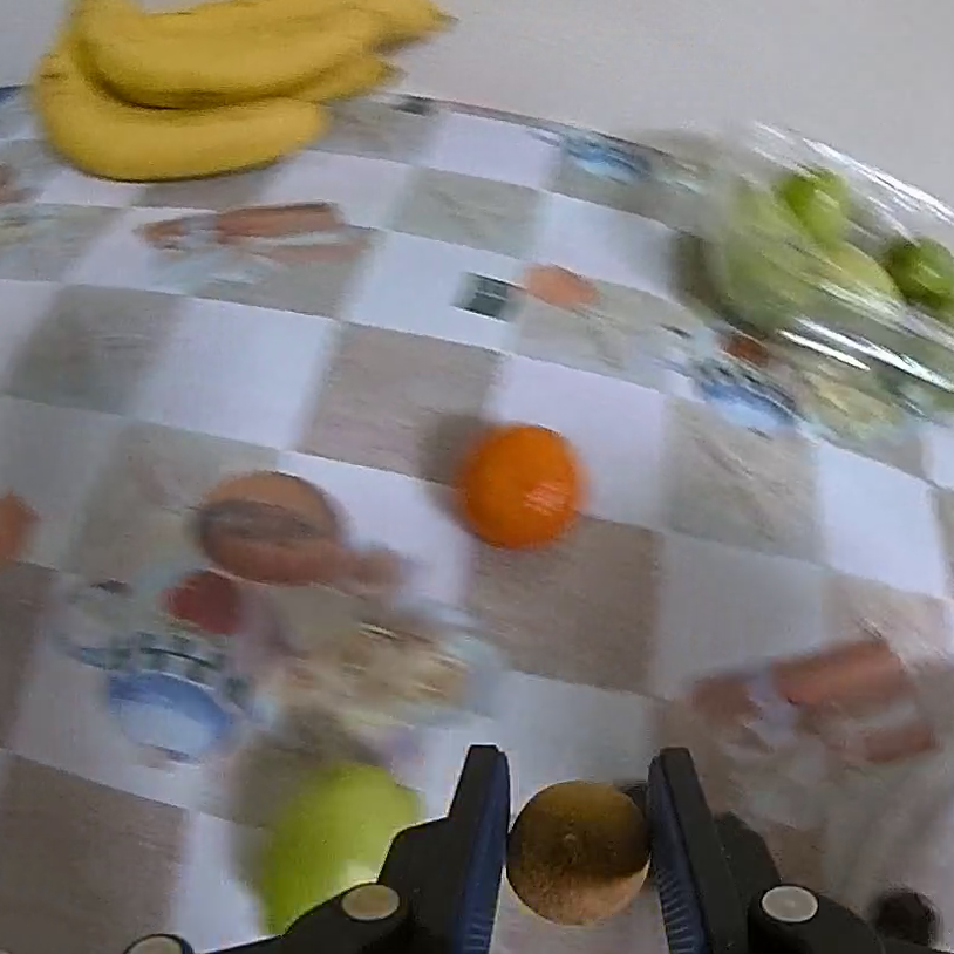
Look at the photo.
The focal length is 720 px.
Prompt: Two claims: the green pear-like fruit @ 324,844 is to the left of the loose orange @ 523,486, or the green pear-like fruit @ 324,844 is to the right of the loose orange @ 523,486, from the camera's view. Which direction appears in the false claim: right or left?
Response: right

Prompt: If a function returns true when its first argument is nearer the camera, does `check(the loose orange @ 523,486, the small brown fruit @ 578,867)` return true?
Response: no

Prompt: If the small brown fruit @ 578,867 and the green pear-like fruit @ 324,844 are sorted by x with reverse=True, which ends up last, the green pear-like fruit @ 324,844 or the small brown fruit @ 578,867?
Response: the green pear-like fruit

Prompt: If you ran a tape measure from the lens to each object, which of the small brown fruit @ 578,867 or the loose orange @ 523,486 would give the smaller reading?
Response: the small brown fruit

Prompt: If the image were displayed upside down on a monitor, which of the small brown fruit @ 578,867 or the loose orange @ 523,486 would a viewer see further up the screen?
Response: the small brown fruit

